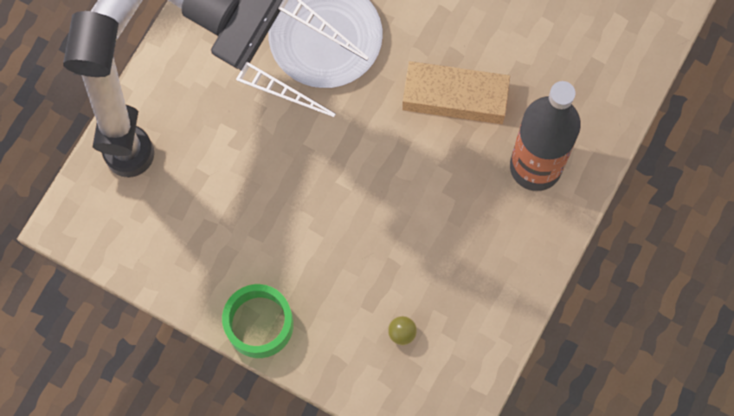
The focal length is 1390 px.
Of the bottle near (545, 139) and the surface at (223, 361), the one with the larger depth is the surface at (223, 361).
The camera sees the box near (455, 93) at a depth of 6.5 feet.
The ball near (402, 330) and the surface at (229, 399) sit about 2.7 feet from each other.
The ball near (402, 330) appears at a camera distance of 6.2 feet.
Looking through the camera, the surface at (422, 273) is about 6.4 feet away.
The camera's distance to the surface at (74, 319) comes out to 8.7 feet.
